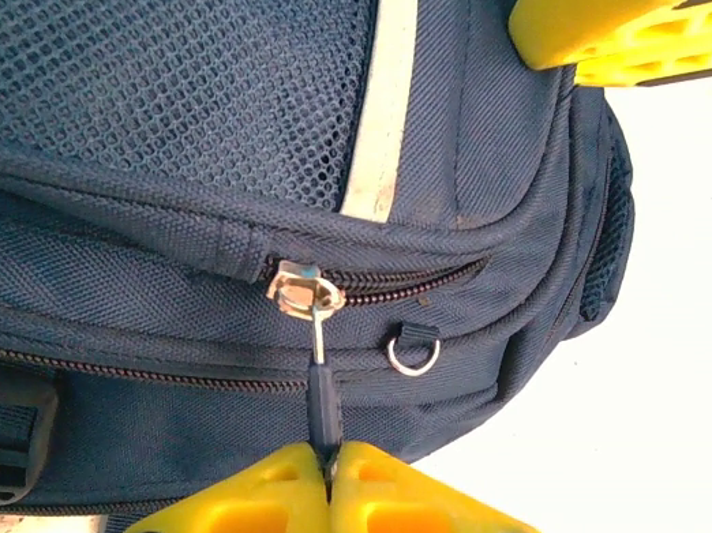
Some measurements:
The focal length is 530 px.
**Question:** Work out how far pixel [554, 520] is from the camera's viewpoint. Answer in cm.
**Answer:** The camera is 22.9 cm from pixel [554, 520].

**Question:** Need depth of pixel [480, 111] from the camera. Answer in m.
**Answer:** Looks like 0.127 m.

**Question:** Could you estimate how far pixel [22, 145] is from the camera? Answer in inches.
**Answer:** It's roughly 3.3 in from the lens.

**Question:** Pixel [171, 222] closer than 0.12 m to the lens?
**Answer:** yes

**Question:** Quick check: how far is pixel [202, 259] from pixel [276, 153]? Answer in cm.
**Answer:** Estimated: 2.4 cm.

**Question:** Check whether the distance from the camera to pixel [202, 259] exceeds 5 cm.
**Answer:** yes

